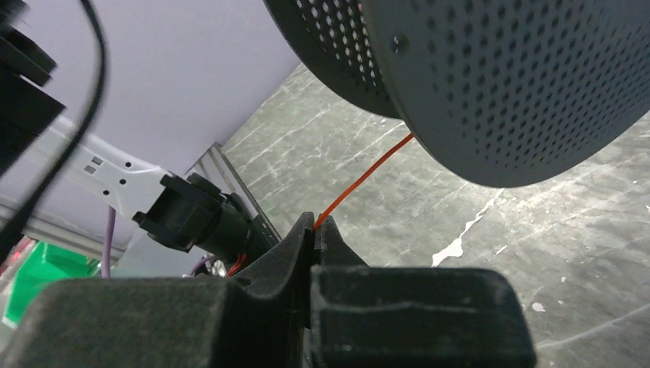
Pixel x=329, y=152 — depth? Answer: It's 48.4 cm away.
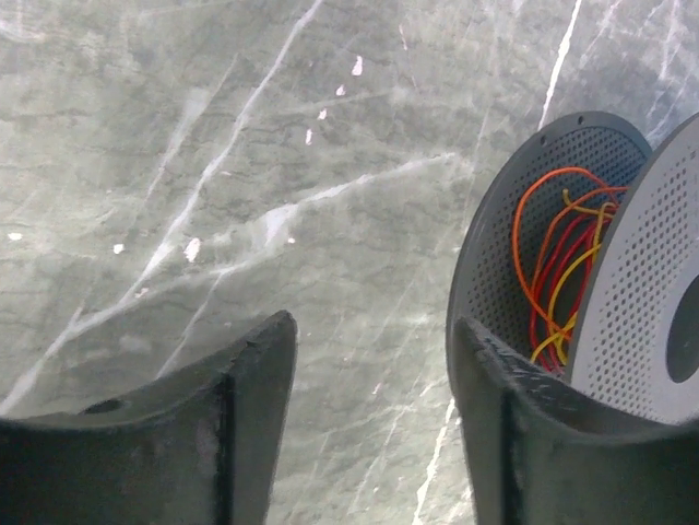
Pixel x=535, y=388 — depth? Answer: It's 8.5 cm away.
